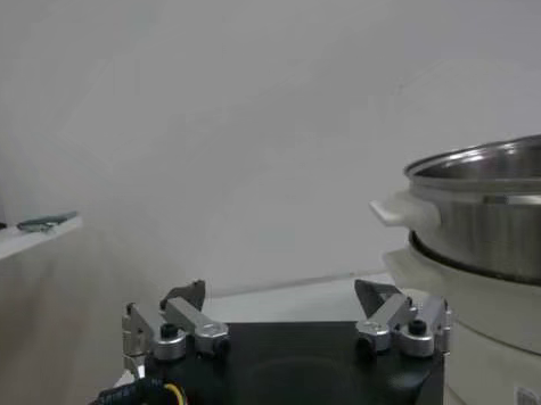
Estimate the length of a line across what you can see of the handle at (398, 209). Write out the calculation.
Physical span ~ 6.0 cm
Edges: (371, 209), (437, 209)
Span in the image = 437 - 371 = 66 px
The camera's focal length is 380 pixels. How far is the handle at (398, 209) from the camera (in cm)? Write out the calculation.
Depth = focal length * physical span / span in the image = 380 * 6.0 / 66 = 34.5 cm
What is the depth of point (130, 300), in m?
0.746
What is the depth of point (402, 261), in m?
0.366
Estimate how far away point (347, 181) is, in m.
0.674
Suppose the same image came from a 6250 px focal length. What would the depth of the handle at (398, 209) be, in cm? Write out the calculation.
Depth = focal length * physical span / span in the image = 6250 * 6.0 / 66 = 568.2 cm
